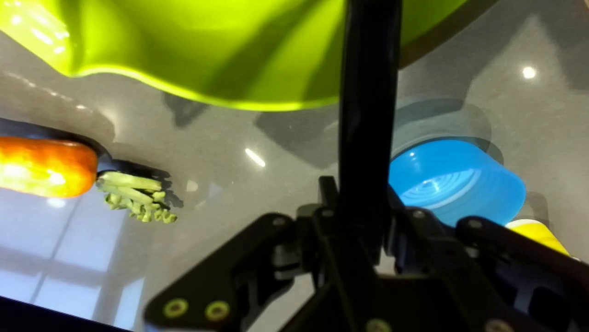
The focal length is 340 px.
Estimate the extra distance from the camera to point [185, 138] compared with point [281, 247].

Along the optical axis, point [185, 138] is offset behind point [281, 247] by 5.8 inches.

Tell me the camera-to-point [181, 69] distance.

Point [181, 69] lies at roughly 5.2 inches from the camera.

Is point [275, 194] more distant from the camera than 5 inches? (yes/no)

yes

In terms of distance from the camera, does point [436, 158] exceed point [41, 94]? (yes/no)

yes

